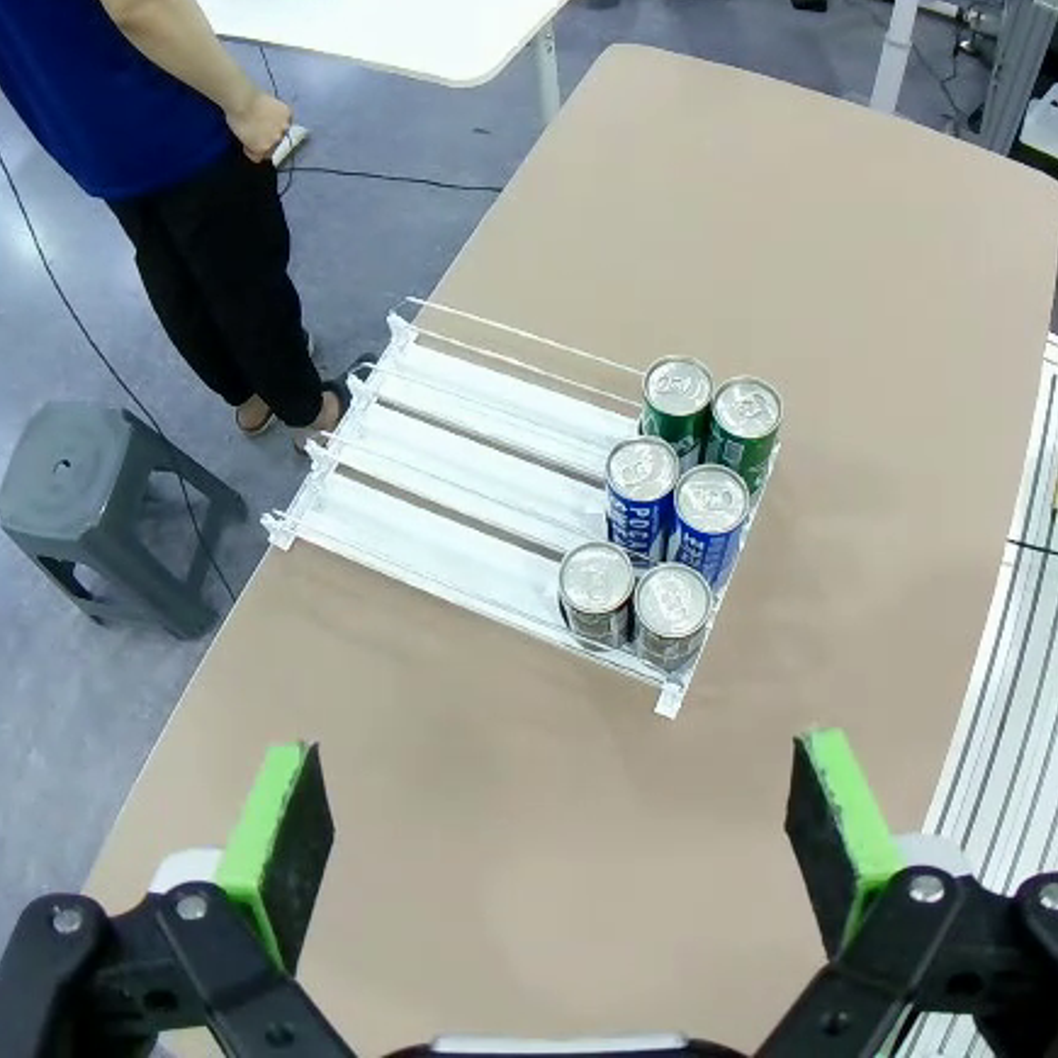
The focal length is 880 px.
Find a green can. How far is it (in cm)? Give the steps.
Location: (747, 412)
Edge pixels: (711, 428), (776, 438)
Size in the image = √((776 - 711)² + (438 - 428)²) = 66 px
Actual size ≈ 4.8 cm
Distance = focal length · actual size / size in the image = 880 · 4.8 / 66 = 64.0 cm
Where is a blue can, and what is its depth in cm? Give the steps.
Location: (640, 468)
Edge pixels: (609, 501), (672, 501)
Size in the image = 672 - 609 = 63 px
Actual size ≈ 4.3 cm
Distance = focal length · actual size / size in the image = 880 · 4.3 / 63 = 60.1 cm
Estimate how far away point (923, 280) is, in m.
0.830
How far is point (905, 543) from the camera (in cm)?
71.1
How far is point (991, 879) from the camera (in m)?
0.697
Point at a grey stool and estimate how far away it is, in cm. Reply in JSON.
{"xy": [74, 492], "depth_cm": 133.1}
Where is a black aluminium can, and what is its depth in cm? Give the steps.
Location: (597, 570)
Edge pixels: (560, 595), (631, 595)
Size in the image = 631 - 560 = 71 px
Actual size ≈ 4.7 cm
Distance = focal length · actual size / size in the image = 880 · 4.7 / 71 = 58.3 cm
